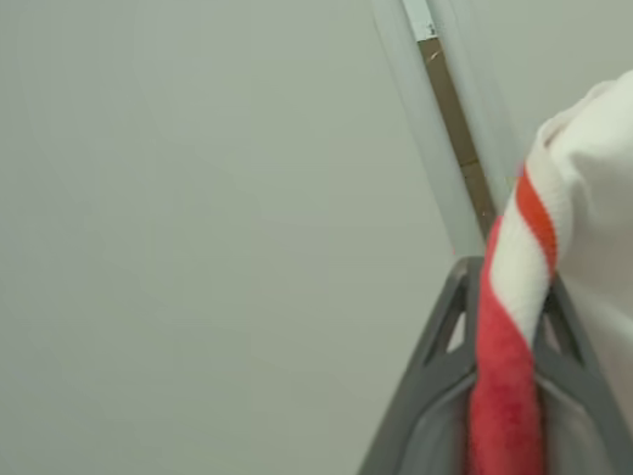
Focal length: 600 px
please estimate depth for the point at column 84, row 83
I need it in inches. 21.6 in
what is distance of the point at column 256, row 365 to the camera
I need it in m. 0.520 m
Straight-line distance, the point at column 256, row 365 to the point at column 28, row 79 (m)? 0.294 m
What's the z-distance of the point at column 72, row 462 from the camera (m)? 0.514 m
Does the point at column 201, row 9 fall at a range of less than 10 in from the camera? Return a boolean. false
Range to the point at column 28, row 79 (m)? 0.551 m
